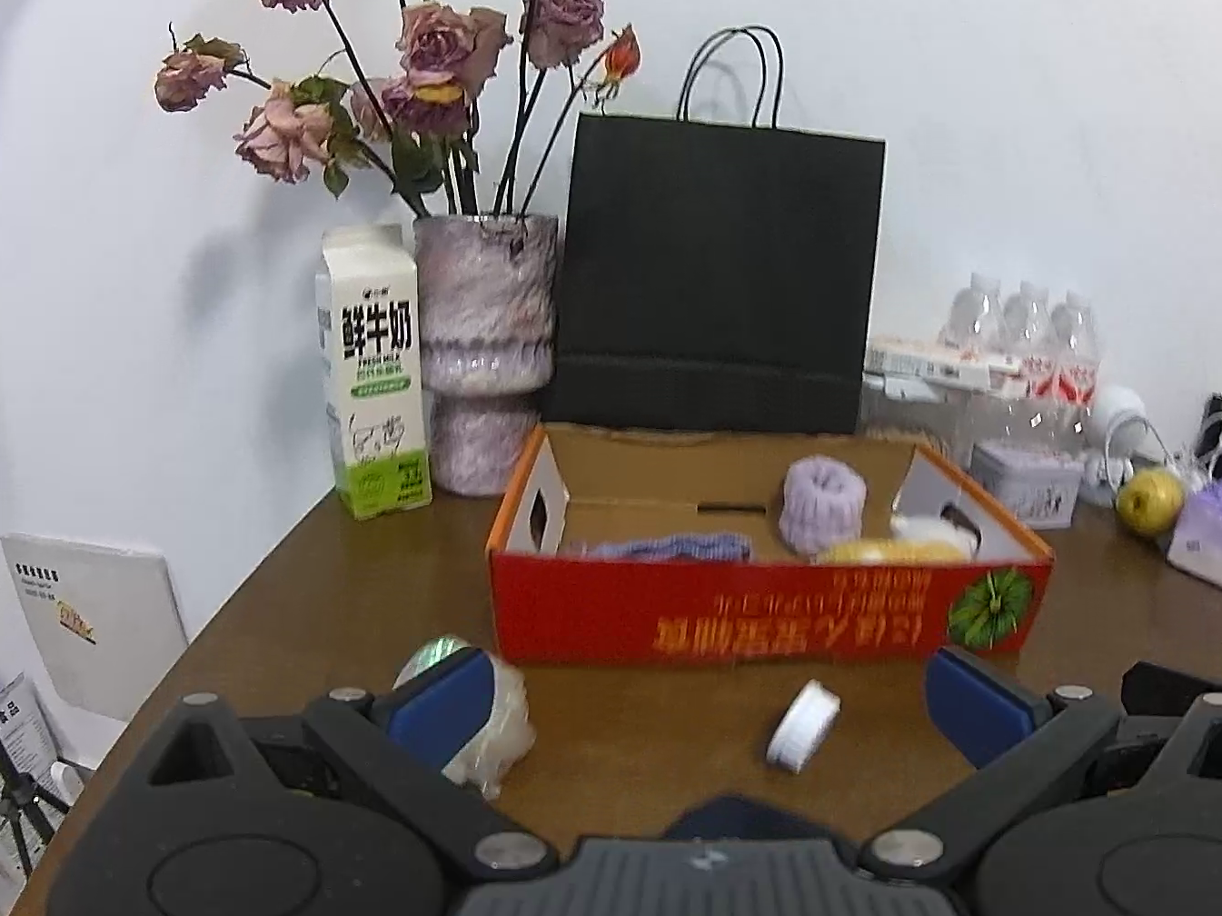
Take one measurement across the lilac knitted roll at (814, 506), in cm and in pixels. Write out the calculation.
Physical span ~ 6.2 cm
Edges: (780, 502), (862, 513)
Span in pixels = sqrt((862 - 780)**2 + (513 - 502)**2) = 83 px
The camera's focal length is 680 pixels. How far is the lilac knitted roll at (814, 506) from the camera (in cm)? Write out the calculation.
Distance = focal length * physical span / span in pixels = 680 * 6.2 / 83 = 50.8 cm
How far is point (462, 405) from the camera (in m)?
0.54
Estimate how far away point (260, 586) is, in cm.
39.6
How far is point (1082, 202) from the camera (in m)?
0.63
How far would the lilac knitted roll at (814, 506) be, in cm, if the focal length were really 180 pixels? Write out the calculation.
Distance = focal length * physical span / span in pixels = 180 * 6.2 / 83 = 13.4 cm
